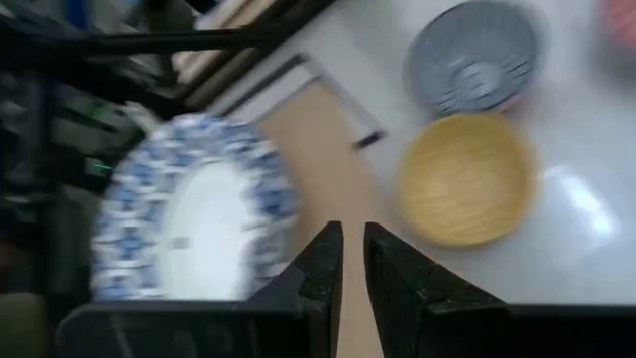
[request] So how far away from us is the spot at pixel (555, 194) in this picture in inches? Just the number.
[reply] 11.5
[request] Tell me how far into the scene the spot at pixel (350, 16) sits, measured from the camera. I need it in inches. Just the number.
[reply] 18.8
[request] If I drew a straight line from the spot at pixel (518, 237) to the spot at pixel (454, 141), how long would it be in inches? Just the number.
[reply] 4.3
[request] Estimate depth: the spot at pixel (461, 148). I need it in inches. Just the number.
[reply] 13.1
